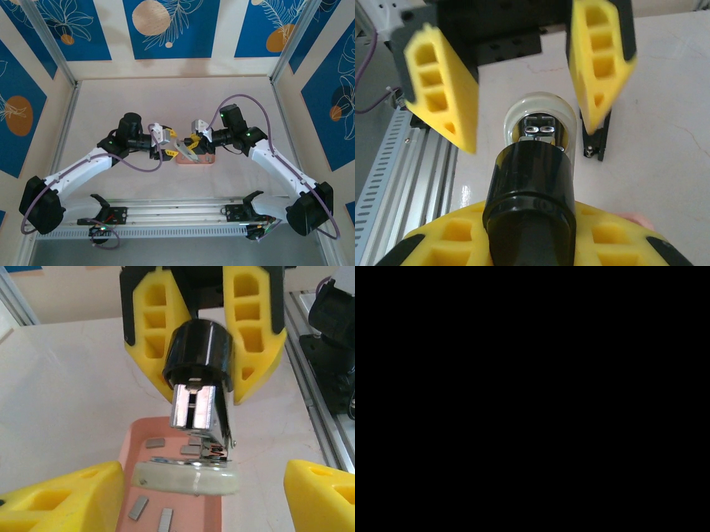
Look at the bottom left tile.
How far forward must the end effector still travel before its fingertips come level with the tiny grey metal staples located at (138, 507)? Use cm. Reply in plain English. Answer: The remaining forward travel before the fingers are even with the tiny grey metal staples located at (138, 507) is 13.4 cm.
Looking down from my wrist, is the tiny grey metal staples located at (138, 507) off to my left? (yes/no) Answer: Yes.
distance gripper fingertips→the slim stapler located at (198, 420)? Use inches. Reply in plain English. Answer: From the end effector fingertips to the slim stapler located at (198, 420) it is 0.9 in.
